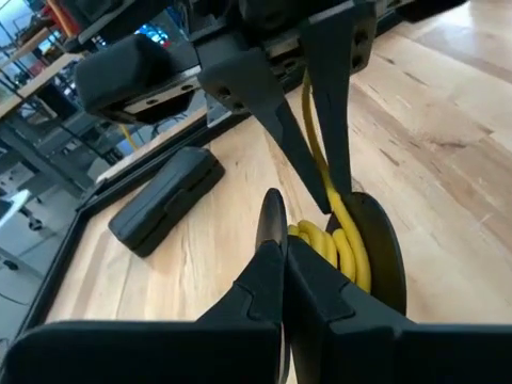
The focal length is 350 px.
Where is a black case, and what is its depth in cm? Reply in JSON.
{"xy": [165, 200], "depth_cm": 42.3}
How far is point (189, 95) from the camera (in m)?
0.193
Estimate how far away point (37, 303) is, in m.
0.456
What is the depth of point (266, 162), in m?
0.422
